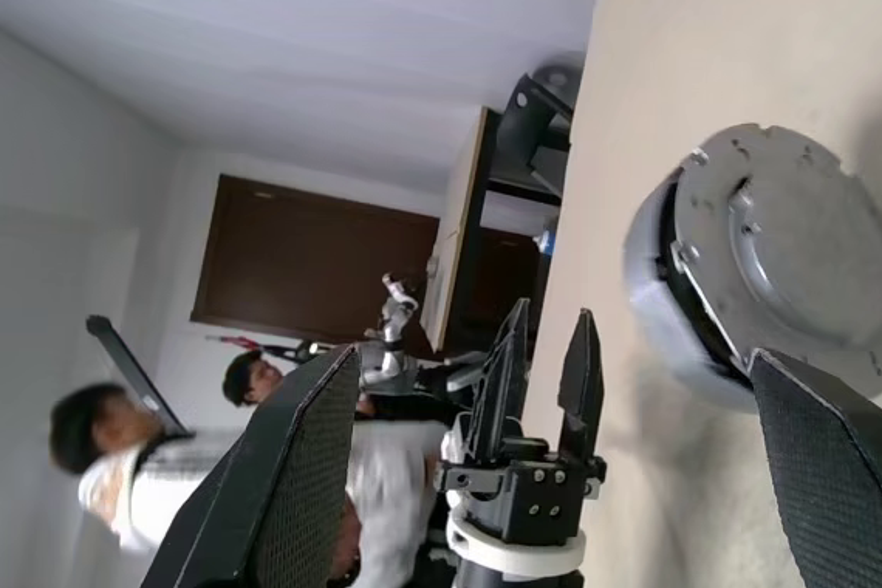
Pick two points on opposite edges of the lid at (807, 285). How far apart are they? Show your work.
Physical size ≈ 8.7 cm
Endpoints: (714, 137), (875, 392)
Size in the image = √((875 - 714)² + (392 - 137)²) = 302 px
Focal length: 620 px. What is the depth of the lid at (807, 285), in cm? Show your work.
Distance = focal length · physical size / size in the image = 620 · 8.7 / 302 = 17.9 cm
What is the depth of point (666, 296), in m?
0.166
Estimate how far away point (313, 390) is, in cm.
8.3
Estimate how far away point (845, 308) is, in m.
0.173
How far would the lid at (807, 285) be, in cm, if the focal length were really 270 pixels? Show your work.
Distance = focal length · physical size / size in the image = 270 · 8.7 / 302 = 7.8 cm
